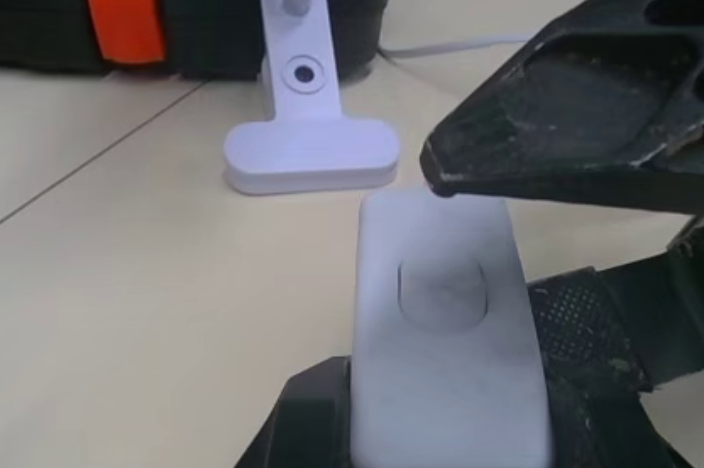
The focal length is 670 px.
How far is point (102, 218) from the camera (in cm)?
25.7
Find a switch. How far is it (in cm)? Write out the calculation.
Position in the image: (449, 353)
Endpoints: (351, 452), (554, 452)
Apparent size = 554 − 351 = 203 px
Real size ≈ 2.3 cm
Depth = focal length × real size / apparent size = 670 × 2.3 / 203 = 7.6 cm
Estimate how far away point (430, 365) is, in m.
0.081
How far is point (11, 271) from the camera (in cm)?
23.3
